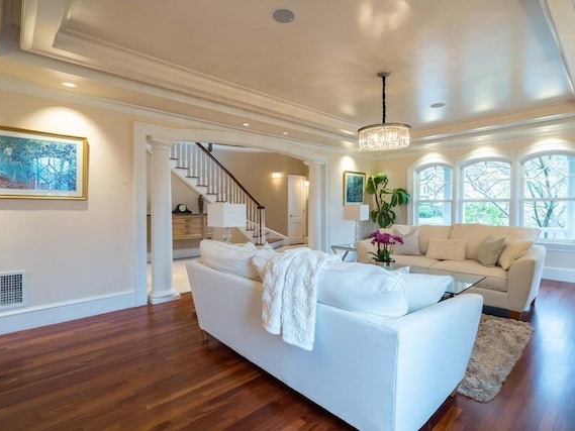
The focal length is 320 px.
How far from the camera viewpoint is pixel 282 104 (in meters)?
4.38

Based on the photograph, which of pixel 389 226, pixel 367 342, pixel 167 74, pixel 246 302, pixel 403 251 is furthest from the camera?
pixel 389 226

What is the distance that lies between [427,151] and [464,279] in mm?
4267

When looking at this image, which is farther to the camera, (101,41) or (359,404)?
(101,41)

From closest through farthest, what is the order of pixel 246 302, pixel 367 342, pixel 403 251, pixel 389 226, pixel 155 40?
pixel 367 342 < pixel 246 302 < pixel 155 40 < pixel 403 251 < pixel 389 226

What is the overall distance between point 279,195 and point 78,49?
682 cm

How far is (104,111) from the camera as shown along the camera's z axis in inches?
148

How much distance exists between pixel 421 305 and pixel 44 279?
3.71m

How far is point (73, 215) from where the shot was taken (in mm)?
3602

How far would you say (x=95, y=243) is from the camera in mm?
3746

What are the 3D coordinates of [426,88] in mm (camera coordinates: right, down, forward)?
(1691, -1540, 3774)

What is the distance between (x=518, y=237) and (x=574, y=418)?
2.70 meters

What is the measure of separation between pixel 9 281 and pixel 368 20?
407cm

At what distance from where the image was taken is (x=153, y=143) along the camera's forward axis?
13.8 ft

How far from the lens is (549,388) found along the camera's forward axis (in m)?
2.09

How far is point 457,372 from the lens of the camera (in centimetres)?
191

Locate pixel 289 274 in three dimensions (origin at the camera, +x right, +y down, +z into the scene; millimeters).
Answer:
(14, 337, 1828)

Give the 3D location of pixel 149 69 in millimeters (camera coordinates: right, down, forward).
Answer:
(-1364, -1449, 3197)

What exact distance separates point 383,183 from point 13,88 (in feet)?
21.0

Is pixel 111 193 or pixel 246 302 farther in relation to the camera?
pixel 111 193

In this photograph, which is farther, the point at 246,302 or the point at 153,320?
the point at 153,320

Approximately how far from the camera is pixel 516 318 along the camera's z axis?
333 cm

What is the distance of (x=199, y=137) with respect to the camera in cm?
449
